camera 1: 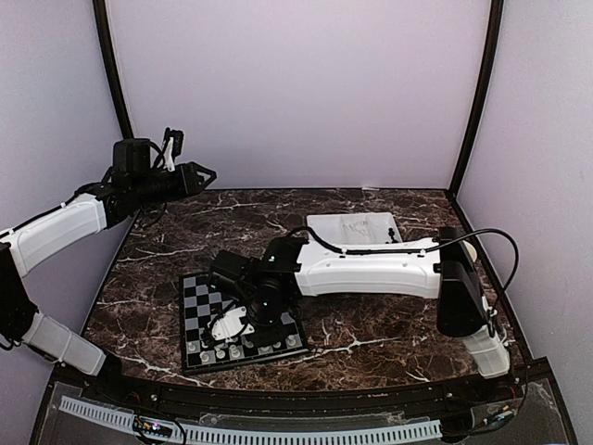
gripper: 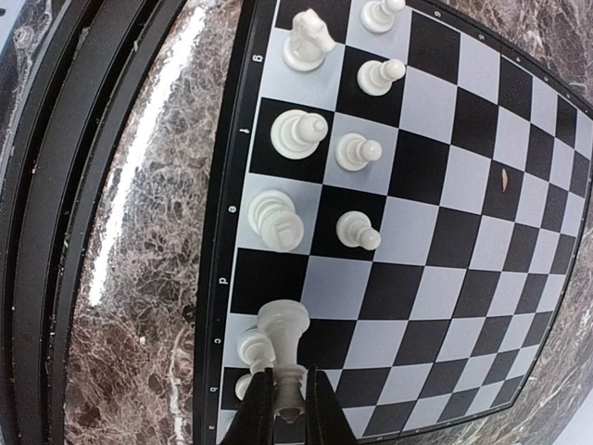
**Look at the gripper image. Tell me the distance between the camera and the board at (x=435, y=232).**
14.9 centimeters.

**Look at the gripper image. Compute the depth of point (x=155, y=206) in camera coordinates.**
13.8 centimeters.

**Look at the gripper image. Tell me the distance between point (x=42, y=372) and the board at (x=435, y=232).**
24.7 centimeters.

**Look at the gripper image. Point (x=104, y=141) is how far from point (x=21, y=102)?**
5.3 centimeters.

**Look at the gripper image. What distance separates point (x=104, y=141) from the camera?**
12.7 centimeters.

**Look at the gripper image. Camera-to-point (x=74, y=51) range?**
11.6 centimeters.

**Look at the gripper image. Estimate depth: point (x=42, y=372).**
14.3 centimeters.

